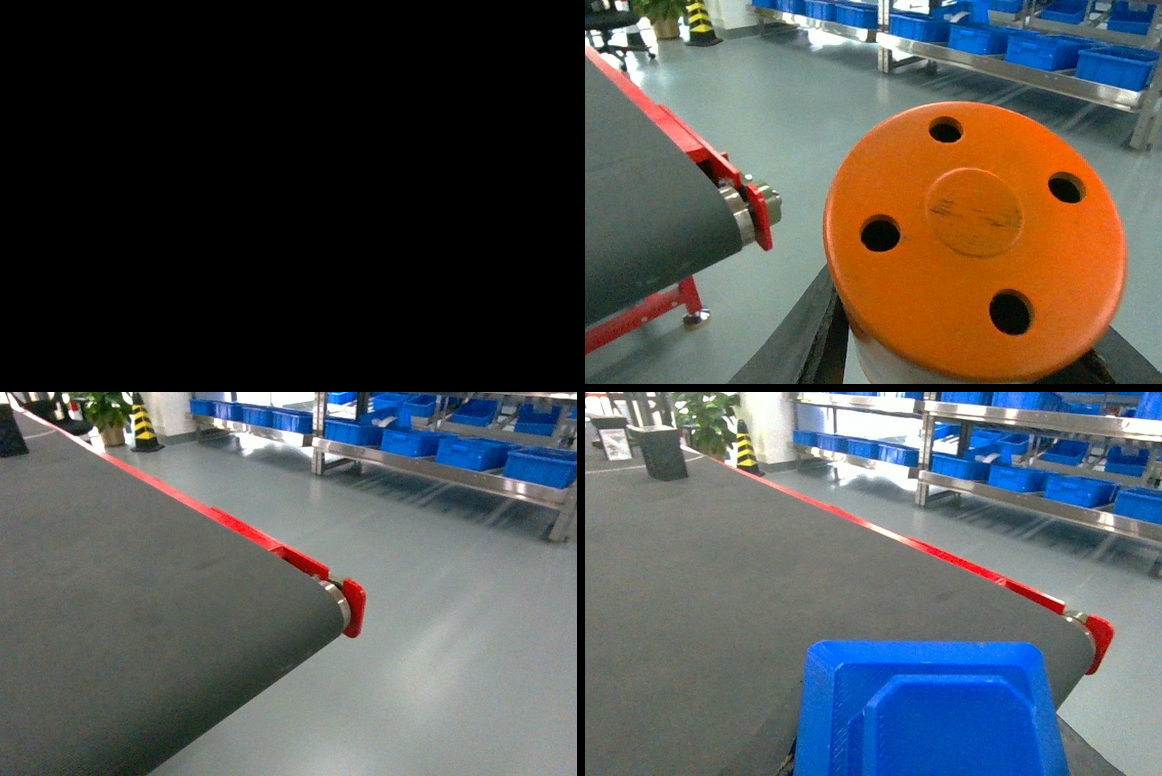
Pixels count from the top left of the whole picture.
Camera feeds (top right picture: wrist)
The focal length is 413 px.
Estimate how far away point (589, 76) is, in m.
0.88
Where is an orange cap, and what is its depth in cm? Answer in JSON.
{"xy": [974, 237], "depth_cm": 6.3}
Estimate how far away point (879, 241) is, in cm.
6.9
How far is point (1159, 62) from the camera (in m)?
2.05
